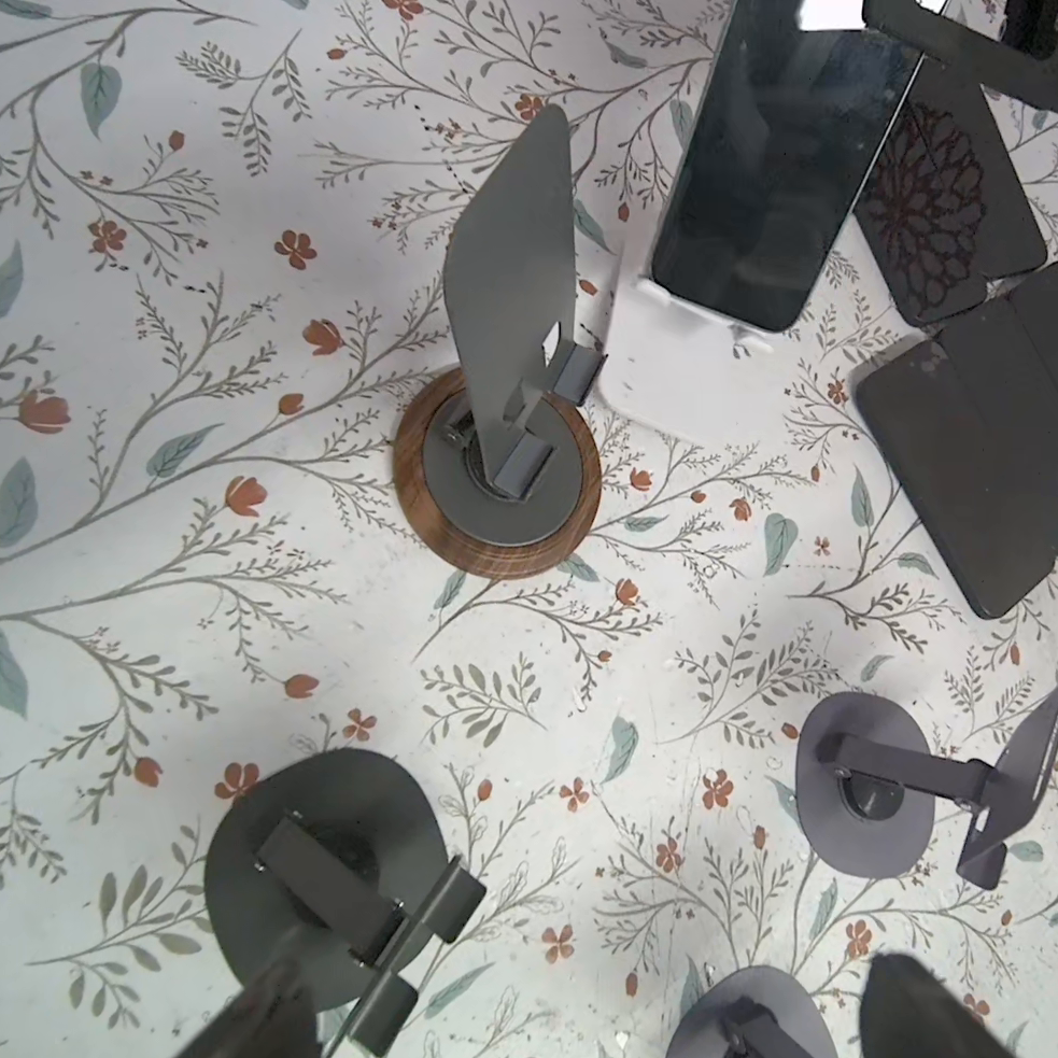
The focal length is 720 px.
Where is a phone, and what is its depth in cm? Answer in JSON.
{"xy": [808, 78], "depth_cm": 26.5}
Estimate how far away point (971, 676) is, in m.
0.40
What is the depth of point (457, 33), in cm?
36.9
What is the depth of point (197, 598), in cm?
27.6
